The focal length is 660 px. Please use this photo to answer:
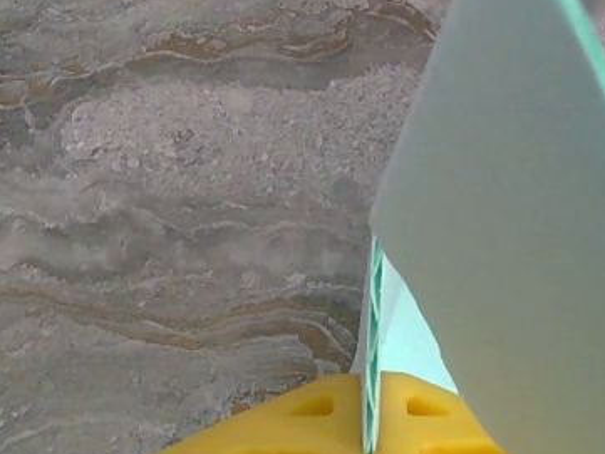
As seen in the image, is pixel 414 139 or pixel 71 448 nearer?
pixel 414 139

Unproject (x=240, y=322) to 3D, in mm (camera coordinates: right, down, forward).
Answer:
(-19, 30, 213)

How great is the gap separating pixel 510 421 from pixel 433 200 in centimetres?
2.2

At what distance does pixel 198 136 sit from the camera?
9.53 inches

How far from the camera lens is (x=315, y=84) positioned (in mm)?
264

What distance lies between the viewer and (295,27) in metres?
0.276

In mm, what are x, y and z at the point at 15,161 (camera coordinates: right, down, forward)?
(-95, -22, 224)

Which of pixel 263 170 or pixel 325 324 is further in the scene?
pixel 263 170

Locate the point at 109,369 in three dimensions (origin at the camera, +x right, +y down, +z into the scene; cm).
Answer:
(-5.5, 4.1, 19.9)

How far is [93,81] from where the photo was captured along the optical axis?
24.4cm

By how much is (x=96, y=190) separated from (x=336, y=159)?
86 millimetres

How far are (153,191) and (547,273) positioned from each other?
191 mm

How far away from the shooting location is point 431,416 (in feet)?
0.259

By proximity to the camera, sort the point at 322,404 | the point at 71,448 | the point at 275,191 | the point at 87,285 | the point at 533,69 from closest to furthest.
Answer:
the point at 533,69 → the point at 322,404 → the point at 71,448 → the point at 87,285 → the point at 275,191

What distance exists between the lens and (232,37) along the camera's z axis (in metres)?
0.267

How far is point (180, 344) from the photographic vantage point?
0.206m

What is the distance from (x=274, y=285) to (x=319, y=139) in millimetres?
63

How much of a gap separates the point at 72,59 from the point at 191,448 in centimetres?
20.7

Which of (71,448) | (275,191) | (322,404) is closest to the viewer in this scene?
(322,404)

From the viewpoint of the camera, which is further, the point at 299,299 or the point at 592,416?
the point at 299,299

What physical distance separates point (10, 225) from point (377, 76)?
15.0 centimetres

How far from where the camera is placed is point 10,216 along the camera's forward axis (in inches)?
8.47

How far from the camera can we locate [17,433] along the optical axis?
18.7cm
